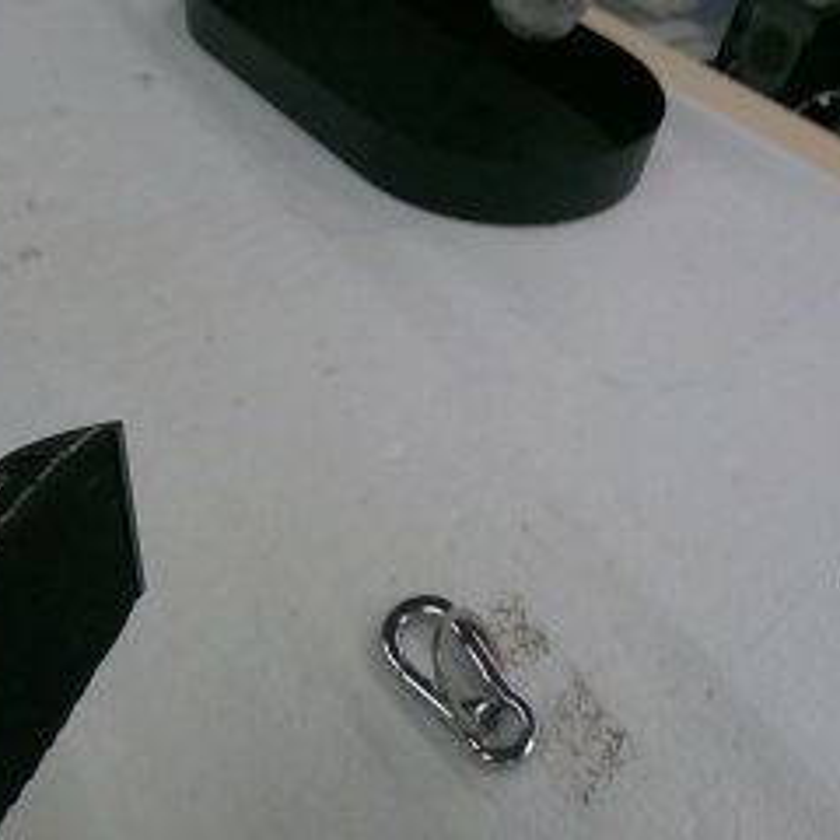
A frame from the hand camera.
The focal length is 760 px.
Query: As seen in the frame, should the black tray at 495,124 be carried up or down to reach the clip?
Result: down
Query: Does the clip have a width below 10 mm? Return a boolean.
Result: False
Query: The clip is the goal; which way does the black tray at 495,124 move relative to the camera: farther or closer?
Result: closer
